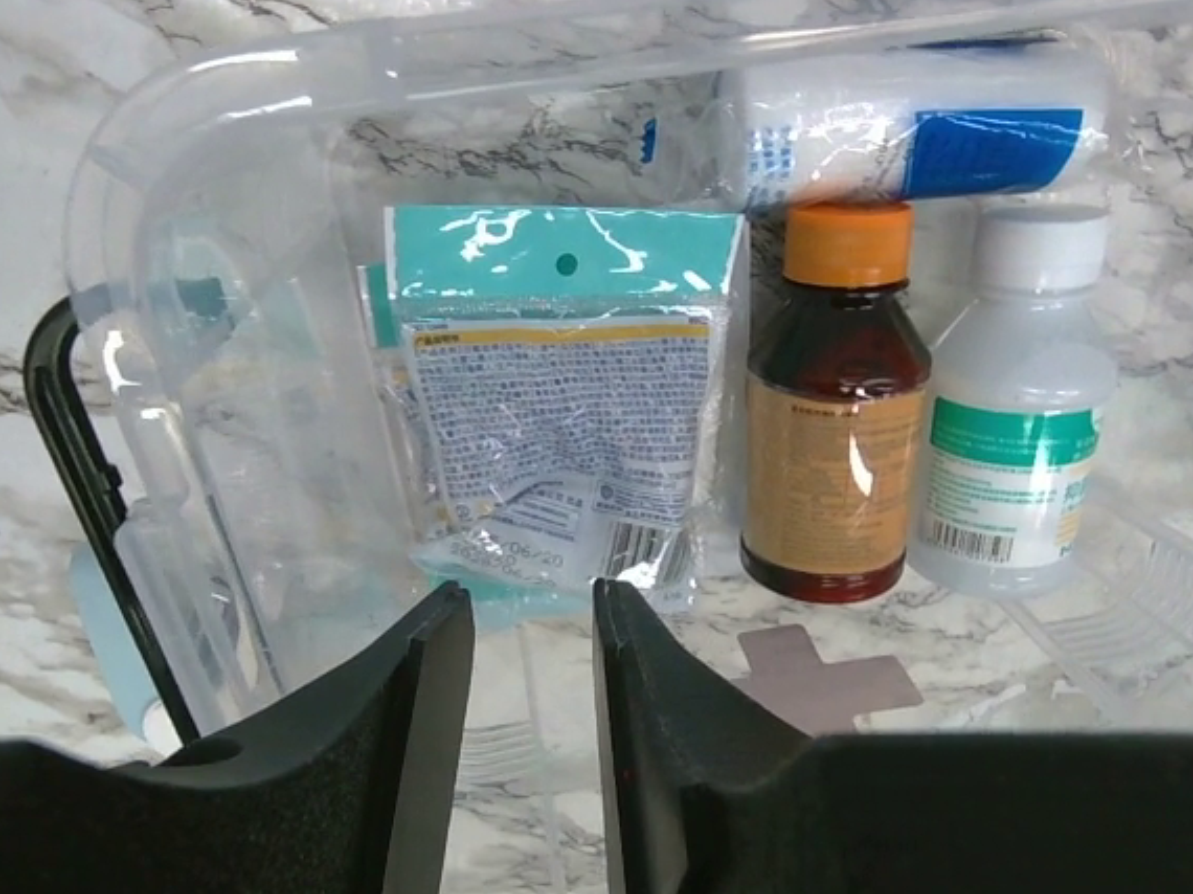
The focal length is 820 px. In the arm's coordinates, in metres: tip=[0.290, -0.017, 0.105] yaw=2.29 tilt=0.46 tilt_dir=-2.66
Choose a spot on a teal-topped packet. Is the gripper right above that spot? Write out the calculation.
Teal-topped packet: at (559, 327)
Spot straight below the gripper: (512, 475)
Gap right in the image ≈ 0.012 m
Gap up in the image ≈ 0.036 m
Image right, in the arm's axes = (cos(yaw), sin(yaw)) = (cos(2.29), sin(2.29)) = (-0.659, 0.752)
Image up, in the arm's axes = (-sin(yaw), cos(yaw)) = (-0.752, -0.659)
Move = gap right * image right + gap up * image up = 0.012 * (-0.659, 0.752) + 0.036 * (-0.752, -0.659) = (-0.035, -0.015) m
New position = tip + move = (0.290, -0.017) + (-0.035, -0.015) = (0.255, -0.032) m
Length of the move = sqrt((-0.035)^2 + (-0.015)^2) = 0.038 m
Lined up (within 0.02 m)? 0.038 >= 0.02, so no
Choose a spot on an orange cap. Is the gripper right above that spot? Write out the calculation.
Orange cap: at (840, 243)
Spot straight below the gripper: (512, 475)
Gap right in the image ≈ 0.077 m
Gap up in the image ≈ 0.053 m
Image right, in the arm's axes = (cos(yaw), sin(yaw)) = (cos(2.29), sin(2.29)) = (-0.659, 0.752)
Image up, in the arm's axes = (-sin(yaw), cos(yaw)) = (-0.752, -0.659)
Move = gap right * image right + gap up * image up = 0.077 * (-0.659, 0.752) + 0.053 * (-0.752, -0.659) = (-0.091, 0.023) m
New position = tip + move = (0.290, -0.017) + (-0.091, 0.023) = (0.199, 0.006) m
Length of the move = sqrt((-0.091)^2 + 0.023^2) = 0.094 m
Lined up (within 0.02 m)? 0.094 >= 0.02, so no
